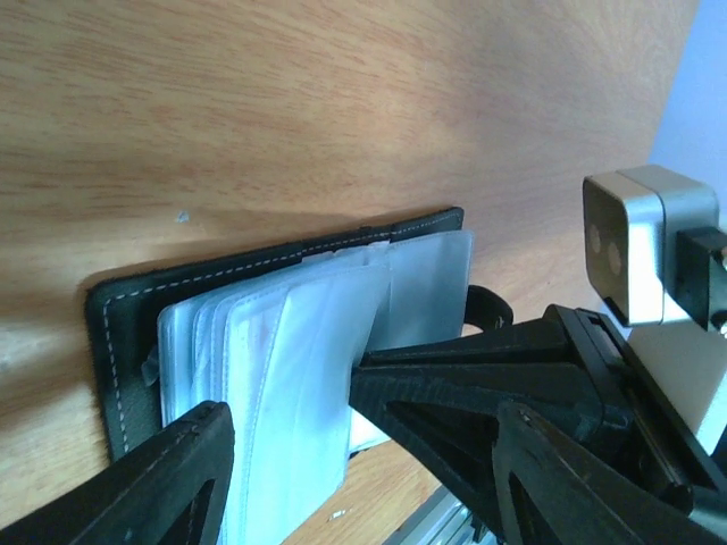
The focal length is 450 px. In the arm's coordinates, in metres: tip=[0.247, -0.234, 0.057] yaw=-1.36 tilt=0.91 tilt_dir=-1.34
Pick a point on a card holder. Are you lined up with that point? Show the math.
Card holder: at (125, 305)
Going straight down, the gripper lands at: (257, 364)
Gap right in the picture ≈ -0.023 m
Gap up in the picture ≈ 0.024 m
Picture right, in the arm's axes = (cos(yaw), sin(yaw)) = (cos(-1.36), sin(-1.36)) = (0.209, -0.978)
Picture up, in the arm's axes = (-sin(yaw), cos(yaw)) = (0.978, 0.209)
Move = gap right × picture right + gap up × picture up = -0.023 × (0.209, -0.978) + 0.024 × (0.978, 0.209) = (0.019, 0.028) m
Target = tip + move = (0.247, -0.234) + (0.019, 0.028) = (0.266, -0.206) m
Length of the move = √(0.019² + 0.028²) = 0.034 m
Lined up (within 0.02 m)? 0.034 ≥ 0.02, so no
